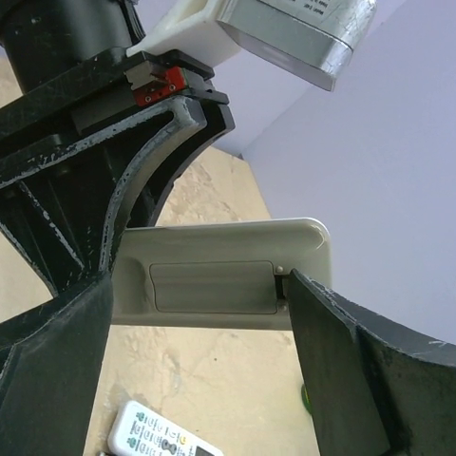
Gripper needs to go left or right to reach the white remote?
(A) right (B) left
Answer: B
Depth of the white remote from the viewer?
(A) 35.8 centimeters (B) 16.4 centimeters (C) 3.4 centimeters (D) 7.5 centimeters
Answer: A
